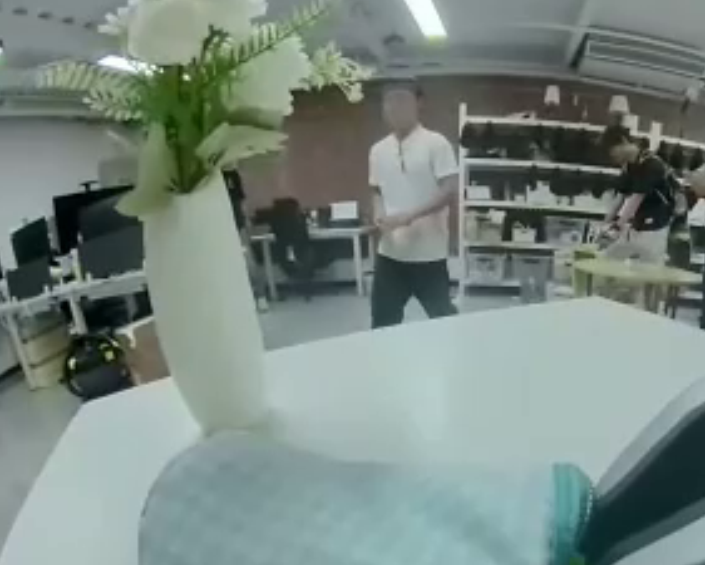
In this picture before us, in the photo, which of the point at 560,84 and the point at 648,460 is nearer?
the point at 648,460

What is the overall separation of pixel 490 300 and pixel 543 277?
0.659 meters

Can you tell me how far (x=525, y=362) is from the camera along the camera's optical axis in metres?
0.361

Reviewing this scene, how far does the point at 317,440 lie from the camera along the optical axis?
27.5 centimetres

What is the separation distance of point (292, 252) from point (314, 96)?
1958 millimetres

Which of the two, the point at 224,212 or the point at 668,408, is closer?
the point at 668,408

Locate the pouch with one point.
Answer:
[342, 556]

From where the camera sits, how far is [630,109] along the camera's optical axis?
3.567 meters

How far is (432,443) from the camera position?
244 mm

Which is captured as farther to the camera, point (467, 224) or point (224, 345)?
point (467, 224)

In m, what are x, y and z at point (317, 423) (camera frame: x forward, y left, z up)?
(0.301, 0.032, -0.106)

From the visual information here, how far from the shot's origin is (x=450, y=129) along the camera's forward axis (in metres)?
4.461

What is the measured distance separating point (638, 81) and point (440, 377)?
16.102 feet

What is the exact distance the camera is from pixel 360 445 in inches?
10.18

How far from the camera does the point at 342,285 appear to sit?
5104 mm

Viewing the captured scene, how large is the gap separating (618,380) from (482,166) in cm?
416.3

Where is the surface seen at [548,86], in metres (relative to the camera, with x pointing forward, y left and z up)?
(3.783, -1.828, 2.238)

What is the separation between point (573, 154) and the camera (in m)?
3.662
